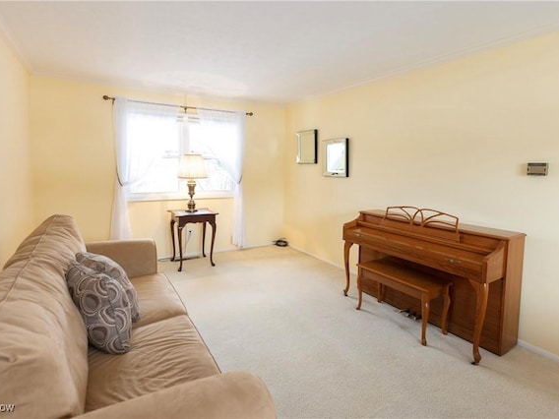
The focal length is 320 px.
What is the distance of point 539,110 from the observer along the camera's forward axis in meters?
2.32

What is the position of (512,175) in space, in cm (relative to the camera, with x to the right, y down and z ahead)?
(176, -26, 248)

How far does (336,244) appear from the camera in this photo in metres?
4.30

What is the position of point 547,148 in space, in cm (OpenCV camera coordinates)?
(187, -43, 229)

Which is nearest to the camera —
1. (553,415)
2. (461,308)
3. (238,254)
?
(553,415)

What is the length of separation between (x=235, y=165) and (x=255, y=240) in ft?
4.17

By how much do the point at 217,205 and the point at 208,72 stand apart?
2.01 m

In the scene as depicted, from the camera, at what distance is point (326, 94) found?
429 cm

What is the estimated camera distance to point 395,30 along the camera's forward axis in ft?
7.82

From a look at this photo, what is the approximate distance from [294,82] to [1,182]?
2917mm

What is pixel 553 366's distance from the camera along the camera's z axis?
2235 mm

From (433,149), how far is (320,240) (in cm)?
204

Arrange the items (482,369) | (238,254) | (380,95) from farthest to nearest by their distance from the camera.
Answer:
(238,254) > (380,95) > (482,369)

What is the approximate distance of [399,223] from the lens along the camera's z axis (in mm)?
2918

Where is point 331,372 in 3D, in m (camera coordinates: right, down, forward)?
(0.34, 1.07, 2.13)

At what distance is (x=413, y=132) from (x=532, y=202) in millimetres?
1205

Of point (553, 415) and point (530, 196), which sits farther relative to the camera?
point (530, 196)

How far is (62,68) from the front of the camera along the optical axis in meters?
3.32

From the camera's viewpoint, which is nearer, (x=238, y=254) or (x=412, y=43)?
(x=412, y=43)

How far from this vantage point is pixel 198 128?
14.9ft

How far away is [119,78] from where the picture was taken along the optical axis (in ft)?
11.9

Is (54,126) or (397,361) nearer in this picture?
(397,361)

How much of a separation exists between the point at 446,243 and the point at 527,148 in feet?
2.93
